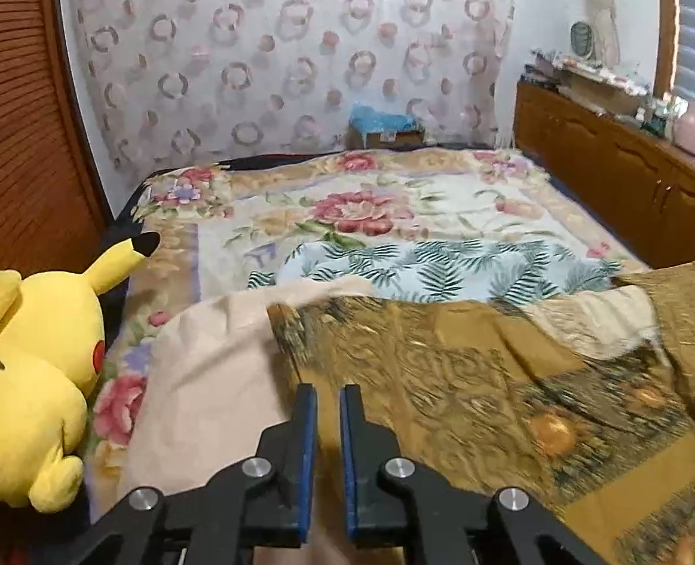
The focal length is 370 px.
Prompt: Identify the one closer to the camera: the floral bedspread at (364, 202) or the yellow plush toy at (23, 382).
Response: the yellow plush toy

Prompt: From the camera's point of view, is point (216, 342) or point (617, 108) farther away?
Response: point (617, 108)

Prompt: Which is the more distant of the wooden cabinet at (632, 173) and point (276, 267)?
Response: the wooden cabinet at (632, 173)

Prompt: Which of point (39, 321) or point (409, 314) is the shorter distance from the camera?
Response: point (409, 314)

